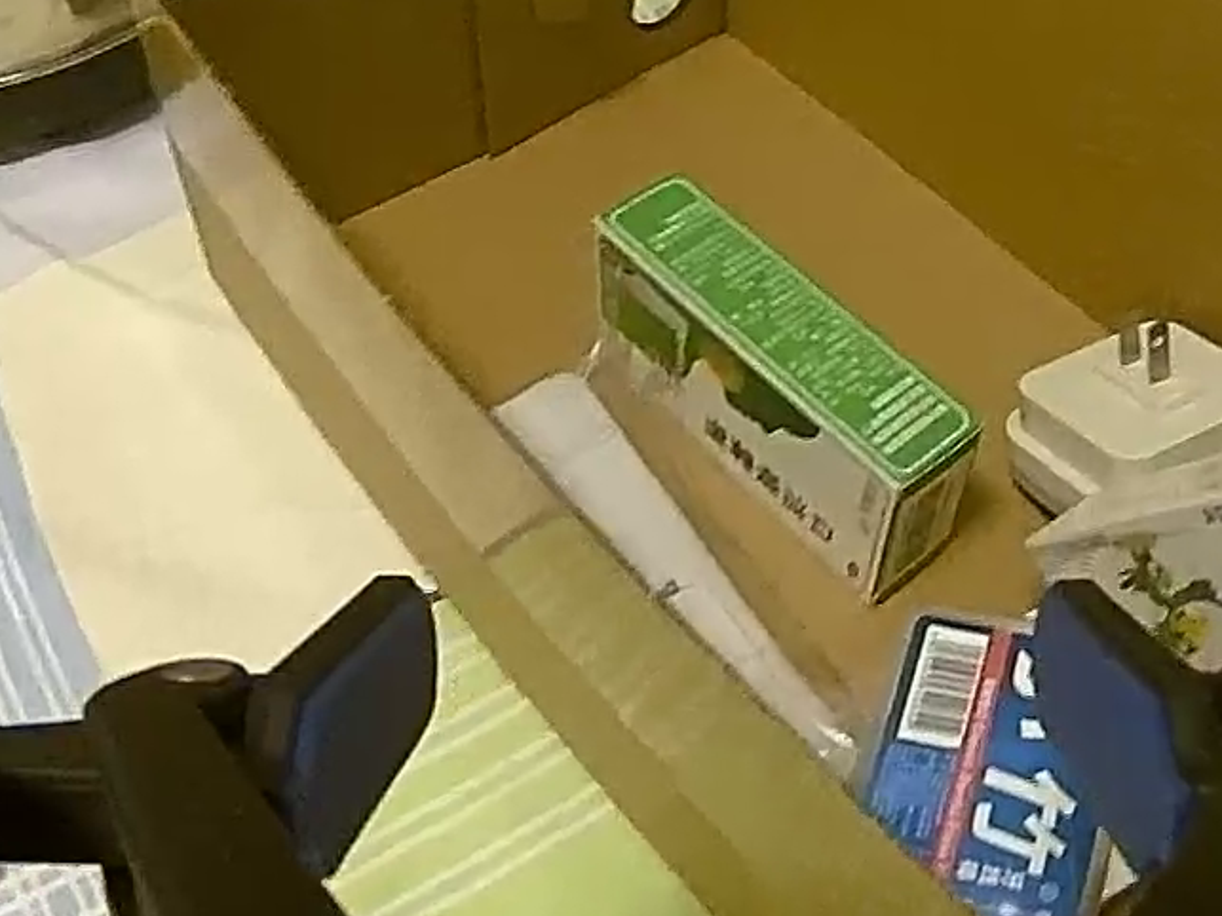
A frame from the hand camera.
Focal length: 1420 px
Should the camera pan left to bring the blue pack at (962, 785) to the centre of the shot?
no
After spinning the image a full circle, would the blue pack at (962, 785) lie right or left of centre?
right
